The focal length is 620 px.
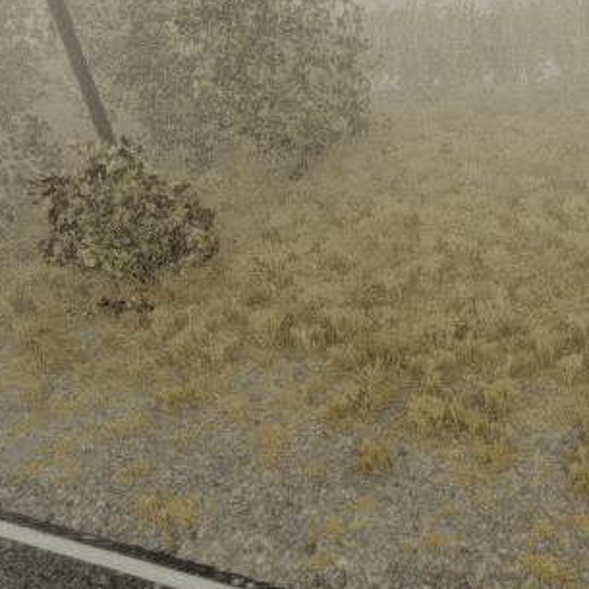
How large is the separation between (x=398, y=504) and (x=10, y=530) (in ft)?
14.5

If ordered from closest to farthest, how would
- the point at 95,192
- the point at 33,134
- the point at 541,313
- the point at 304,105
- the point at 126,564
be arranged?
the point at 126,564 < the point at 541,313 < the point at 95,192 < the point at 304,105 < the point at 33,134

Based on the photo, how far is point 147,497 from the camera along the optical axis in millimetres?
7175

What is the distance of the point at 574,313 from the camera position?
25.3 ft

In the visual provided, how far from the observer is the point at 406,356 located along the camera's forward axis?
7.92 m

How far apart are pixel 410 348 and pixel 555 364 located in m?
1.91

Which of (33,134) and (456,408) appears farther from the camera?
(33,134)

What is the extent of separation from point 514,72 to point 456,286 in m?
9.66

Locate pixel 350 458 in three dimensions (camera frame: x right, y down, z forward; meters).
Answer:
(0.69, 1.94, 7.14)

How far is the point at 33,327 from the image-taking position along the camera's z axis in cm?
1004

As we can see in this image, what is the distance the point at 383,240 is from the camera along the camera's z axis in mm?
10528

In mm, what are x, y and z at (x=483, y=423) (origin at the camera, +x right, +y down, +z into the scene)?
(2201, 1502, 6830)

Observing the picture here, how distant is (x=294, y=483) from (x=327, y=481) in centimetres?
39

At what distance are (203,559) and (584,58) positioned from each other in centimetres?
1324

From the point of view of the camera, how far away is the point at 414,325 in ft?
27.0

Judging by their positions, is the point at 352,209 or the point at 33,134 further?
the point at 33,134

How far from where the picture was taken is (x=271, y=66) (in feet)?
37.9

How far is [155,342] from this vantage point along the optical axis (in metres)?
10.00

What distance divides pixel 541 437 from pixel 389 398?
1876 millimetres

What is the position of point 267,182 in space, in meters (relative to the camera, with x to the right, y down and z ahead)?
(-0.50, -2.41, 13.86)

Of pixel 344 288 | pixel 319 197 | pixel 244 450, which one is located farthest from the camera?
pixel 319 197

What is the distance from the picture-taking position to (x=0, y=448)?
877cm

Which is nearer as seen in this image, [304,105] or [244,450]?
[244,450]
